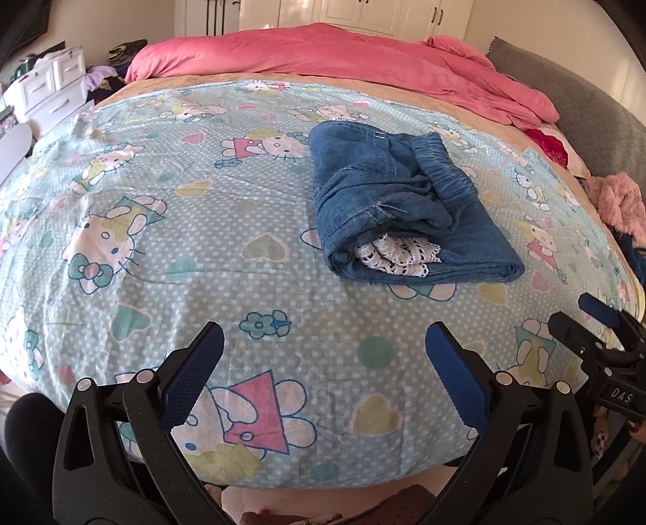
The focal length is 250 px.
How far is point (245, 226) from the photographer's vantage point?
185 millimetres

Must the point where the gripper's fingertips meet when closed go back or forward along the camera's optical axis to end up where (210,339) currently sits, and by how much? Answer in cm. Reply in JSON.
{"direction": "back", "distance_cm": 3.6}

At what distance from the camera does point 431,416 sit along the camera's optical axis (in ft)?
0.392

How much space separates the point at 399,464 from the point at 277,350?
10.6 centimetres

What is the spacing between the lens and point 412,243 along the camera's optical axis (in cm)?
16.8

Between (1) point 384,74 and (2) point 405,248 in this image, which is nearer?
(2) point 405,248

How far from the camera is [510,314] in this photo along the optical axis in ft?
0.533

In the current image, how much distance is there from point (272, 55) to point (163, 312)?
705 millimetres

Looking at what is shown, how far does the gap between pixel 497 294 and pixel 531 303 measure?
4.9cm

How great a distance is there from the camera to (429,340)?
105mm

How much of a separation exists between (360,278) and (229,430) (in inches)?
4.91

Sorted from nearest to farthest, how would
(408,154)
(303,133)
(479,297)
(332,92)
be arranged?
1. (479,297)
2. (408,154)
3. (303,133)
4. (332,92)

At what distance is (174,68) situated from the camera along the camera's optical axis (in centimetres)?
50.5

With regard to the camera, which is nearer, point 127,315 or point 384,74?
point 127,315

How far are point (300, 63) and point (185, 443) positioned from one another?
0.784m

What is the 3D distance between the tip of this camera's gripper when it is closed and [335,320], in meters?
0.020

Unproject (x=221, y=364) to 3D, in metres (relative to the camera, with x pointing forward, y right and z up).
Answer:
(0.123, -0.057, -0.060)

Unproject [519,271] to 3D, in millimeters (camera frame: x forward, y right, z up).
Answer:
(180, 186, -13)

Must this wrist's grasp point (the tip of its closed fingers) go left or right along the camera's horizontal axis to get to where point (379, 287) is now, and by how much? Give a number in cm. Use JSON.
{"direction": "right", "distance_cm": 3.9}

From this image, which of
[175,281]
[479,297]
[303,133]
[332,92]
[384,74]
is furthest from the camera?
[384,74]

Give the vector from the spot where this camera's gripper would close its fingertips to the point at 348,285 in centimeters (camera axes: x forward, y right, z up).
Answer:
(3.3, 1.8, 1.6)

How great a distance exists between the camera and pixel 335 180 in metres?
0.162

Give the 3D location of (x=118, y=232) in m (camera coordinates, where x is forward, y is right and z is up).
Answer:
(0.160, -0.175, 0.022)

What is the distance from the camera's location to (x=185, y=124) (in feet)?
0.950

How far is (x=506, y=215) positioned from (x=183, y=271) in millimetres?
356

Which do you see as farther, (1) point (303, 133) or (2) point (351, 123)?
(1) point (303, 133)

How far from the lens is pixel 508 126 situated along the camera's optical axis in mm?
757
